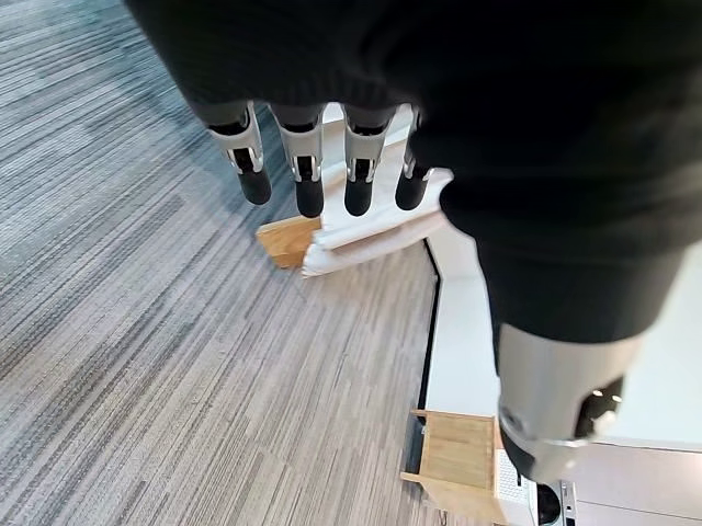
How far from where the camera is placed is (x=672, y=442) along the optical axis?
119.8cm

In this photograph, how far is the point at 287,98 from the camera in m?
0.074

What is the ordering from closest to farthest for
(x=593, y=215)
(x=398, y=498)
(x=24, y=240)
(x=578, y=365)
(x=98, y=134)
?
(x=593, y=215) < (x=578, y=365) < (x=24, y=240) < (x=98, y=134) < (x=398, y=498)

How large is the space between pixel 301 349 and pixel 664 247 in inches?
37.40

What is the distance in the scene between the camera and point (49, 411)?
50.5 centimetres

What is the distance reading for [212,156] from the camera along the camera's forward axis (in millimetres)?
789

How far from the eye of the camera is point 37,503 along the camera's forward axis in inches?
18.86

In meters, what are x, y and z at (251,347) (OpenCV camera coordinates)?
(-0.257, 0.157, 0.827)

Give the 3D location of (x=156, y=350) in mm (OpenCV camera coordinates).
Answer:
(-377, 126, 642)

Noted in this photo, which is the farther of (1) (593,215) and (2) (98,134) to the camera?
(2) (98,134)

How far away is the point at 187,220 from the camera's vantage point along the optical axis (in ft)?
2.369

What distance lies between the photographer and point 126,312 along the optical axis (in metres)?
0.607

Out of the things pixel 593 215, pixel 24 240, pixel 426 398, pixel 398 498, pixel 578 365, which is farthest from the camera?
pixel 426 398

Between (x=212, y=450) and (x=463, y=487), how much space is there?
85.4 centimetres

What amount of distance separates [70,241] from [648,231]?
0.710m

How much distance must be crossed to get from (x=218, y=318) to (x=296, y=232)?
0.268 metres

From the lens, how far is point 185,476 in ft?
2.174

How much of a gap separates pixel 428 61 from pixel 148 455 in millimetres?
757

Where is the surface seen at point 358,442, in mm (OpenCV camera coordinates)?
(-2, 535, 1153)

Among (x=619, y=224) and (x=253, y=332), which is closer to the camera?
(x=619, y=224)

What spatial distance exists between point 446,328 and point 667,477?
1.047 meters

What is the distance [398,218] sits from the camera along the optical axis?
2.346 feet

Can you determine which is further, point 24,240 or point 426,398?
point 426,398
